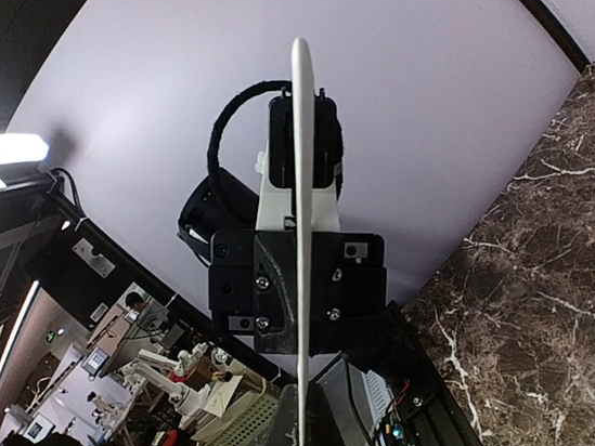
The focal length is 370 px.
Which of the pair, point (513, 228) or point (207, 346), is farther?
point (207, 346)

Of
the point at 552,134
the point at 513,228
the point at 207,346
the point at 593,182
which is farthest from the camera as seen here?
the point at 207,346

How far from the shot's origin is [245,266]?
0.207 m

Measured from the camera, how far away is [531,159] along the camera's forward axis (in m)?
0.629

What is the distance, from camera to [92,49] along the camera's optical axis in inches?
24.73

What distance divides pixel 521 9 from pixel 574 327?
2.290 feet

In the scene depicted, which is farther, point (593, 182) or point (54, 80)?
point (54, 80)

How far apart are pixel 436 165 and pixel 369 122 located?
15.8 centimetres

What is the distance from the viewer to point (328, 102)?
7.48 inches

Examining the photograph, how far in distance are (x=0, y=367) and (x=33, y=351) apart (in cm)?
108.8

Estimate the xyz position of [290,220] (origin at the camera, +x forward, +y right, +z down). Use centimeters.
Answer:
(21.8, -0.4, -0.2)

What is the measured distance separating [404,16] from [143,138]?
1.872 feet

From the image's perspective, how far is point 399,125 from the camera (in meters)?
0.677

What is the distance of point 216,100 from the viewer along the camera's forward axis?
663 millimetres

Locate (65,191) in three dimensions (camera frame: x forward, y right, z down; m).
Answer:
(0.685, -0.494, -0.064)

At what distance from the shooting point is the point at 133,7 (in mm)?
615

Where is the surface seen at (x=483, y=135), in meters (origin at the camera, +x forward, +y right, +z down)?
(0.681, 0.382, -0.176)

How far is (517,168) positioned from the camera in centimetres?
69.4

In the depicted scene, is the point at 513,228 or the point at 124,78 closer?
the point at 513,228

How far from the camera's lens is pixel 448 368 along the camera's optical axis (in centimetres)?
48.1

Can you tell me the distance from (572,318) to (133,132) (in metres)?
0.780

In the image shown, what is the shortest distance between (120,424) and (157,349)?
8.256 ft

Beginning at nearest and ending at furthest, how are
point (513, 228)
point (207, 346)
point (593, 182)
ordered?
point (593, 182)
point (513, 228)
point (207, 346)
